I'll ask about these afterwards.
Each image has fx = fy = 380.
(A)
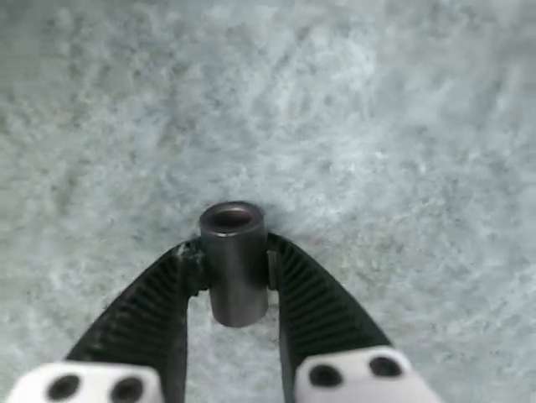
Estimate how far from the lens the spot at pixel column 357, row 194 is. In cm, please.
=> 11.3 cm
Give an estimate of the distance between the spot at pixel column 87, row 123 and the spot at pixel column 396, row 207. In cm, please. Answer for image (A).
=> 9.0 cm
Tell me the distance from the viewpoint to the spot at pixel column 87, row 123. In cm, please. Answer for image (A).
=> 9.7 cm
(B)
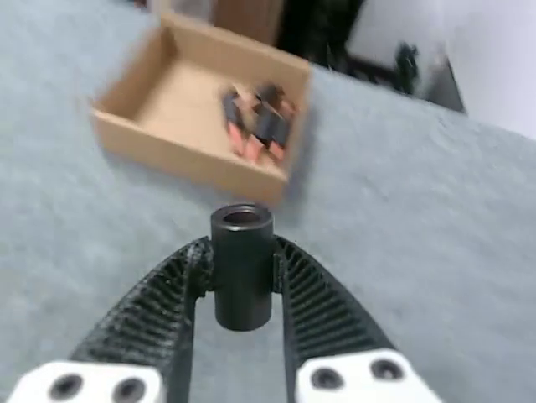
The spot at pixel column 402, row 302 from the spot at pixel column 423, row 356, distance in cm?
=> 3.8 cm
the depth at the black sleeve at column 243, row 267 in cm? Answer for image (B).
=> 10.7 cm
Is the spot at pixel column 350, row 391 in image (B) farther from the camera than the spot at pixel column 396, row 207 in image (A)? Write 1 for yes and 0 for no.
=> 0
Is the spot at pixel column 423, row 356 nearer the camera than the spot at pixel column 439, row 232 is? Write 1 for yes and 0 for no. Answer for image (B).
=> 1
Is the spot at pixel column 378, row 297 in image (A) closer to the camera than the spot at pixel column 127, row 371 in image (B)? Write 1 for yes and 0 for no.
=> 0
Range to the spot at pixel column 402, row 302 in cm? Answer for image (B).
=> 28.0 cm
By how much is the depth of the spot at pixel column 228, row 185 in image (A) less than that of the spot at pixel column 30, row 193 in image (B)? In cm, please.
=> 17.4 cm
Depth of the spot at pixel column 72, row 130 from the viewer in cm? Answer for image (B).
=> 32.4 cm
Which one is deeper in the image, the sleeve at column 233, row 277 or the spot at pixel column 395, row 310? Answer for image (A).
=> the spot at pixel column 395, row 310
